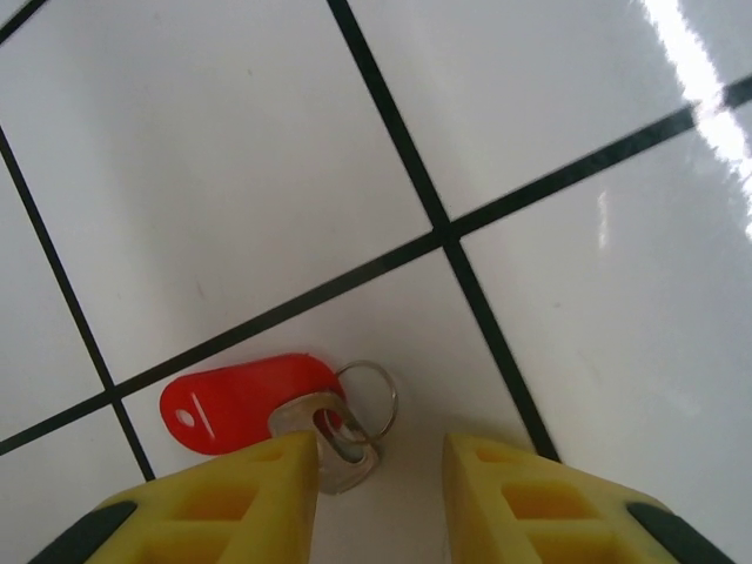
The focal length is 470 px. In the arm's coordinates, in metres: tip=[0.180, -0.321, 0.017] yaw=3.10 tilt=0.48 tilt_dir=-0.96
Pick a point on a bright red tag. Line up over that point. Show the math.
Bright red tag: at (217, 410)
Going straight down, the gripper lands at: (393, 435)
Offset right in the picture ≈ -0.042 m
Offset up in the picture ≈ 0.002 m
Picture right, in the arm's axes = (cos(yaw), sin(yaw)) = (cos(3.10), sin(3.10)) = (-0.999, 0.042)
Picture up, in the arm's axes = (-sin(yaw), cos(yaw)) = (-0.042, -0.999)
Move = offset right * picture right + offset up * picture up = -0.042 * (-0.999, 0.042) + 0.002 * (-0.042, -0.999) = (0.042, -0.004) m
Goal = tip + move = (0.180, -0.321) + (0.042, -0.004) = (0.222, -0.325) m
Length of the move = sqrt(0.042^2 + (-0.004)^2) = 0.042 m
Lined up to begin with (within 0.02 m)? 0.042 >= 0.02, so no
